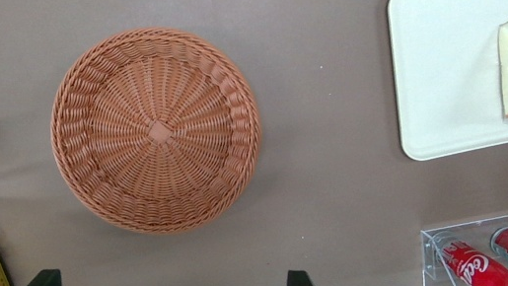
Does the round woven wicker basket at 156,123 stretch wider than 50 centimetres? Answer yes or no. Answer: no
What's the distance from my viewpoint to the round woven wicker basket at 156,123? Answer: 576 millimetres
